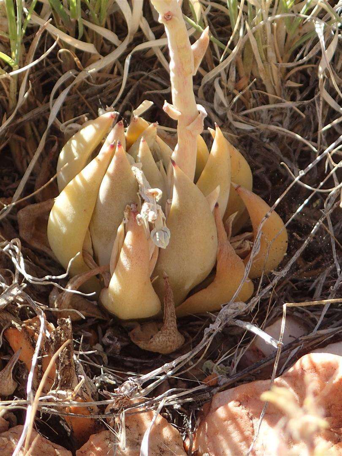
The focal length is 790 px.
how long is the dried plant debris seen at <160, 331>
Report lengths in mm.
30 mm
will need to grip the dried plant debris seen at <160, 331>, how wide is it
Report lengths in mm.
20 mm
